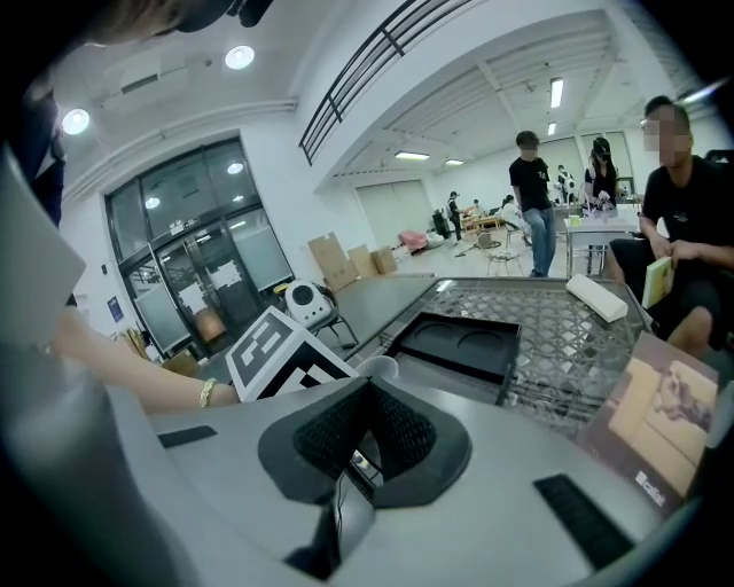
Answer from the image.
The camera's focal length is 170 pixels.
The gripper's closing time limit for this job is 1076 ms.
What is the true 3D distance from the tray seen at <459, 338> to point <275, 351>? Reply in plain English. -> Around 31 cm.
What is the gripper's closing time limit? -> The gripper's closing time limit is 1076 ms.
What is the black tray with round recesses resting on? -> A table with a patterned top
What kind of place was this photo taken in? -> It was taken in a large, white-walled indoor workspace with tables and several people.
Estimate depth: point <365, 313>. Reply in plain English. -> Estimated at 241 cm.
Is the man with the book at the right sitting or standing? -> Sitting
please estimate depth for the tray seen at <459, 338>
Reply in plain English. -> 30 cm from the camera.
